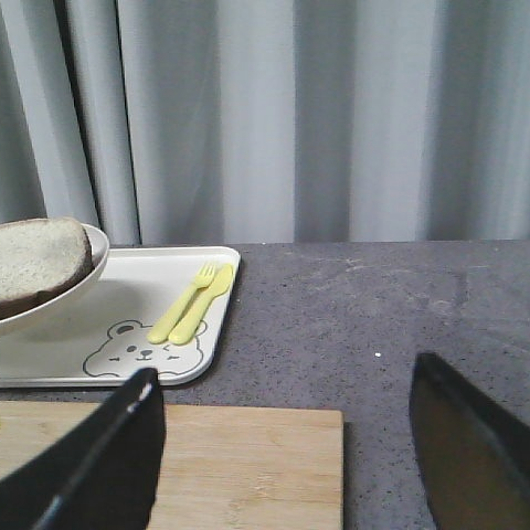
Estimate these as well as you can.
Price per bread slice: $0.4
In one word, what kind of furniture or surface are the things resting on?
Countertop
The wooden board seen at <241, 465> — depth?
Somewhere near 382 millimeters.
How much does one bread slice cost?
$0.4 per slice
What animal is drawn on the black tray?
The tray is white; it has a bear.
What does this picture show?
A gripper is over a wooden board on a dark speckled surface, with a white tray holding a yellow fork and spoon, a white plate with bread on it, and a grey curtain behind.
